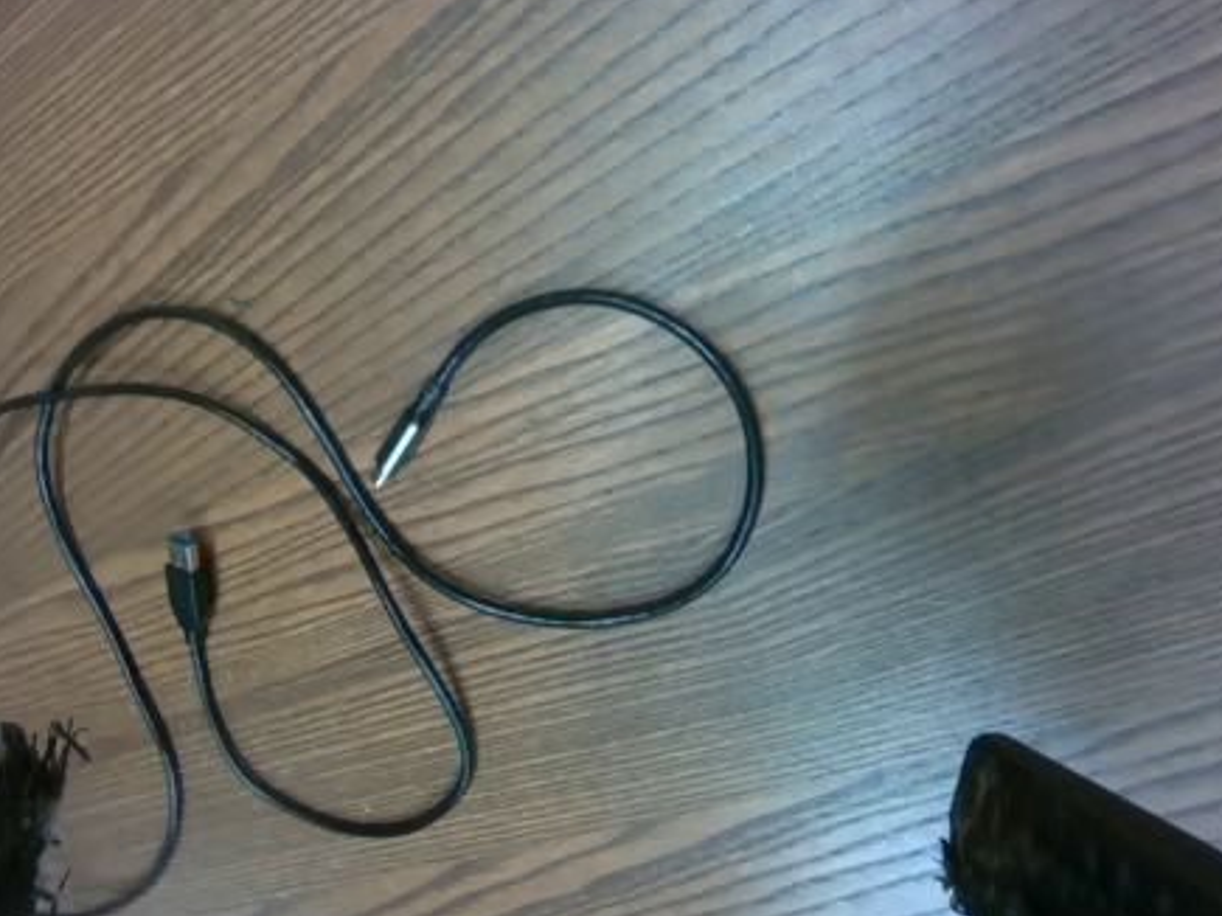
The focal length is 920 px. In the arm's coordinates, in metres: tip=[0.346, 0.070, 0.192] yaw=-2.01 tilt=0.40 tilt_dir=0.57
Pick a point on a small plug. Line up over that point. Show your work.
Small plug: at (189, 571)
Going straight down, the gripper lands at: (735, 423)
Gap right in the image ≈ -0.208 m
Gap up in the image ≈ -0.075 m
Image right, in the arm's axes = (cos(yaw), sin(yaw)) = (cos(-2.01), sin(-2.01)) = (-0.425, -0.905)
Image up, in the arm's axes = (-sin(yaw), cos(yaw)) = (0.905, -0.425)
Move = gap right * image right + gap up * image up = -0.208 * (-0.425, -0.905) + (-0.075) * (0.905, -0.425) = (0.021, 0.220) m
New position = tip + move = (0.346, 0.070) + (0.021, 0.220) = (0.367, 0.290) m
Distance to move = sqrt(0.021^2 + 0.220^2) = 0.221 m
Lined up before the move (within 0.02 m)? 0.221 >= 0.02, so no
